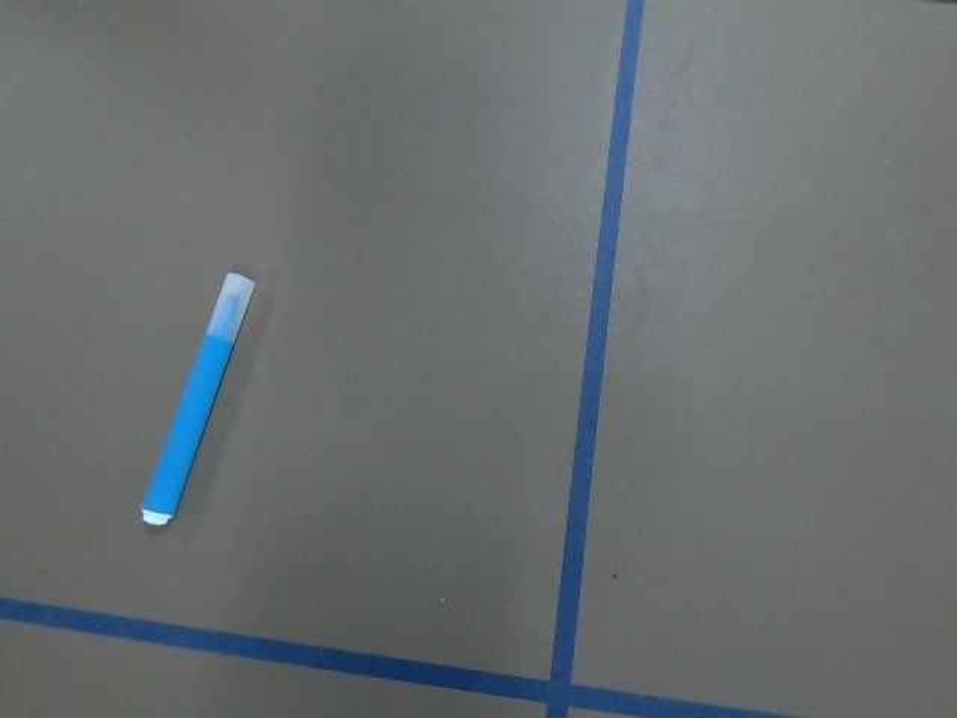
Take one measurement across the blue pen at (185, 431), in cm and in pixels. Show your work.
Actual span ≈ 13.3 cm
Edges: (153, 523), (241, 275)
Apparent span = √((241 − 153)² + (523 − 275)²) = 263 px
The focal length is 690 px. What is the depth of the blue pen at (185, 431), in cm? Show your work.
Depth = focal length × actual span / apparent span = 690 × 13.3 / 263 = 34.9 cm
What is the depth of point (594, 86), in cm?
39.9
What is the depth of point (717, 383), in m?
0.358
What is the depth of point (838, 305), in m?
0.365
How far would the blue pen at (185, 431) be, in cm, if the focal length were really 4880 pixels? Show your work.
Depth = focal length × actual span / apparent span = 4880 × 13.3 / 263 = 246.8 cm
